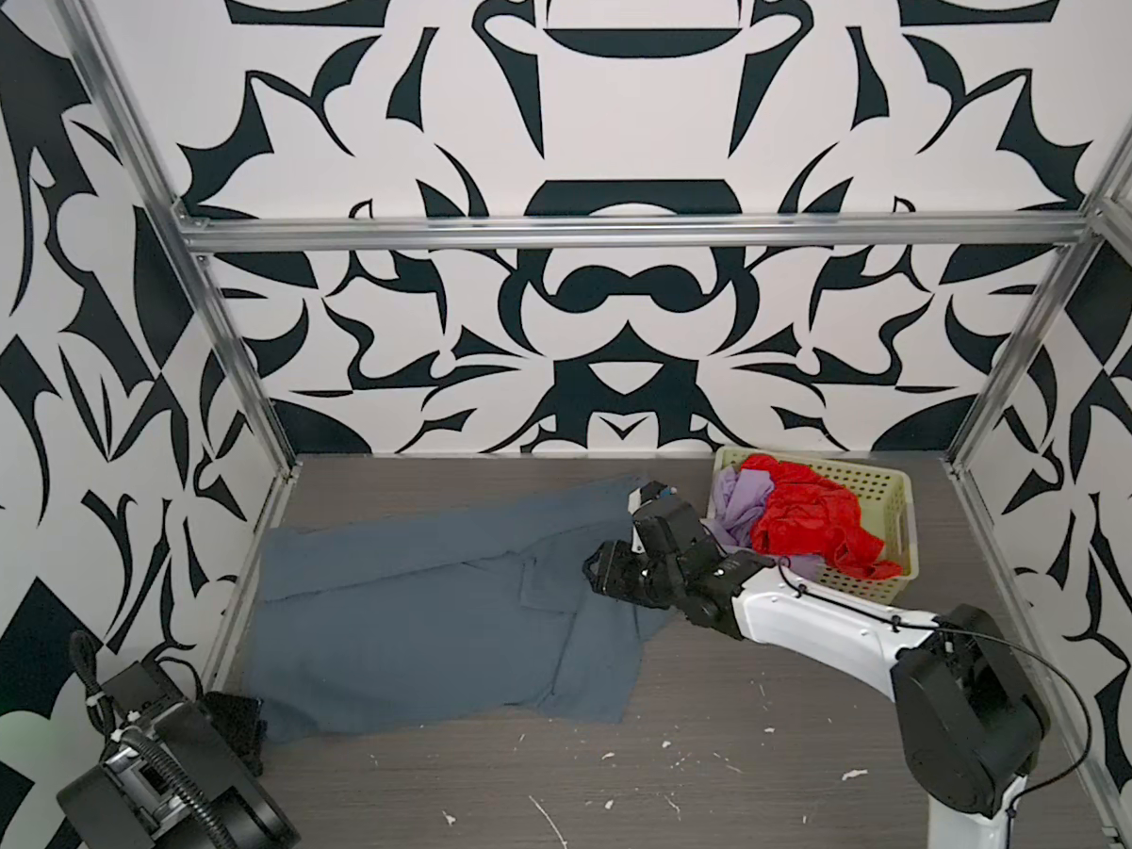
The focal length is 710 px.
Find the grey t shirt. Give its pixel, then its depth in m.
(489, 598), 1.051 m
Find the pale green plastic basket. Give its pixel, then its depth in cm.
(885, 497), 114.0 cm
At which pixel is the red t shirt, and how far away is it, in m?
(805, 514), 1.003 m
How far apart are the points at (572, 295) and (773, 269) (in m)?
0.290
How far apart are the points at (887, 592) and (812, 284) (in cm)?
45.8
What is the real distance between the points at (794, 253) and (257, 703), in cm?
91.0
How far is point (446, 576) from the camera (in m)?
1.066
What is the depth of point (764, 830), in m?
0.845
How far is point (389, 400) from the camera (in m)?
1.193
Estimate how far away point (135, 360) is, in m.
0.908
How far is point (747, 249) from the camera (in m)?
1.001
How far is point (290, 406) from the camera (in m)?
1.194
